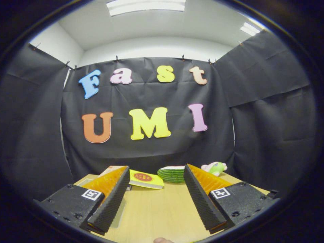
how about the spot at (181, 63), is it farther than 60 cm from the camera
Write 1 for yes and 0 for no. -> 1
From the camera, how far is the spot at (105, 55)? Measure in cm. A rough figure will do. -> Estimated at 117 cm.
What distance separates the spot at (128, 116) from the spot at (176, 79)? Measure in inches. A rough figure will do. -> Just about 26 in.
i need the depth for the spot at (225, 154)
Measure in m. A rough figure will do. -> It's roughly 1.01 m from the lens.
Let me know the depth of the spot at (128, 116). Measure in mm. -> The camera is 988 mm from the spot at (128, 116).
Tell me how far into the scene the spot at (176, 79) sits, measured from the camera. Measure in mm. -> The spot at (176, 79) sits about 1113 mm away.
